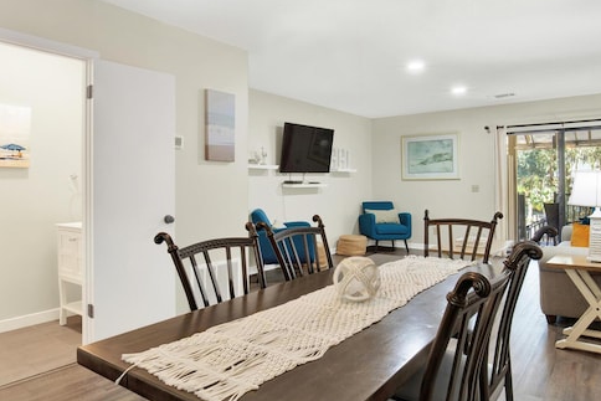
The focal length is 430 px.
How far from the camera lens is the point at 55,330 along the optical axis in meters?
3.65

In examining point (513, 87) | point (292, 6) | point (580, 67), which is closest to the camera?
point (292, 6)

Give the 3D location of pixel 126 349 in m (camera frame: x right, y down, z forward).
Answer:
(-0.50, 0.42, 1.25)

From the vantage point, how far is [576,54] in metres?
3.87

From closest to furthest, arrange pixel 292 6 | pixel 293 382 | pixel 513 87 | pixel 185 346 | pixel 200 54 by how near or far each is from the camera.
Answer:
pixel 293 382, pixel 185 346, pixel 292 6, pixel 200 54, pixel 513 87

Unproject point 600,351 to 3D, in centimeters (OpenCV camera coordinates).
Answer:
(207, 104, 290)

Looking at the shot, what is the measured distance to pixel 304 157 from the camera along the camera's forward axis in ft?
20.3

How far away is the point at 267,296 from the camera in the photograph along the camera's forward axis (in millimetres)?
1782

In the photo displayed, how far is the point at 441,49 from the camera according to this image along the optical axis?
12.3ft

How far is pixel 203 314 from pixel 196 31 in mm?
2595

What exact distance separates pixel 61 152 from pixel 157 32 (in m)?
1.69

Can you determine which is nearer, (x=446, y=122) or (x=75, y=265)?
(x=75, y=265)

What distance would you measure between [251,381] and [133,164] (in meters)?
2.32

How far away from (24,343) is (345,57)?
3.61 metres

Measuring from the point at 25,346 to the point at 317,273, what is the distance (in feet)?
8.11

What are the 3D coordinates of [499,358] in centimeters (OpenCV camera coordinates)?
(73, 58, 156)

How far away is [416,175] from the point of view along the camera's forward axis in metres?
7.41

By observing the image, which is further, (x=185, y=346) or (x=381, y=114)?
(x=381, y=114)

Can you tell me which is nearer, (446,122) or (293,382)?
(293,382)

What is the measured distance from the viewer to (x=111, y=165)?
2.88 metres

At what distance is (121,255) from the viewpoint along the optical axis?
9.67ft

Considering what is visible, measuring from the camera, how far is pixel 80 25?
275cm

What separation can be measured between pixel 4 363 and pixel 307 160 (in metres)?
4.23
